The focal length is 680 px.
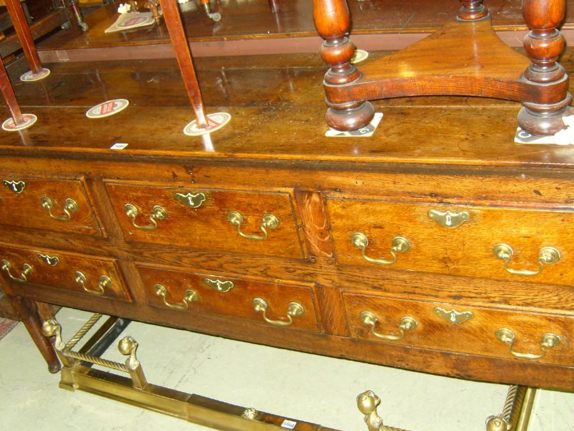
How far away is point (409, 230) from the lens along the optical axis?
1452 millimetres

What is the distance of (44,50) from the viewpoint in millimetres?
2367

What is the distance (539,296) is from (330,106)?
60cm

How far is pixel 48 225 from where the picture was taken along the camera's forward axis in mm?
1984

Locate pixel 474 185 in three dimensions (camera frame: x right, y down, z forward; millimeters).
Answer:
(368, -59, 1327)

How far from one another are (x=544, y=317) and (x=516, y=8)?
33.1 inches

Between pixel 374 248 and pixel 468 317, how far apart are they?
26 cm

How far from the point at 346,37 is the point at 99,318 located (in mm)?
1639

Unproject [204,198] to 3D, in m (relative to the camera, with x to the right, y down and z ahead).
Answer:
(-0.20, -0.04, 1.65)

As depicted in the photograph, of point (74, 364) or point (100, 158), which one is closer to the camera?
point (100, 158)

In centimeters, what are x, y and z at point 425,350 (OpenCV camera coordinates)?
(34, 33, 165)

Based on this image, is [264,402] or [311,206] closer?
[311,206]

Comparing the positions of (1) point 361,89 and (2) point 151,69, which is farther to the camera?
(2) point 151,69

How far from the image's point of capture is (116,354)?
8.39ft

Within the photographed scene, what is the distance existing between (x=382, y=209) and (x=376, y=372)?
960mm

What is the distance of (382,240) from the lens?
150cm

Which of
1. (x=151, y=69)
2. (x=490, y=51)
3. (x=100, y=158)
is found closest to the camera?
(x=490, y=51)

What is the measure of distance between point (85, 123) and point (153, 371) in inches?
38.5

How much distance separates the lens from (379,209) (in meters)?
1.45

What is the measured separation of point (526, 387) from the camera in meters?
1.93

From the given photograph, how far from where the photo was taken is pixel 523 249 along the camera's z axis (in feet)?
4.47

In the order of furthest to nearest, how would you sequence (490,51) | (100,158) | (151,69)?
(151,69) > (100,158) > (490,51)

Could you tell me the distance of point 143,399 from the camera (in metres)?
2.21
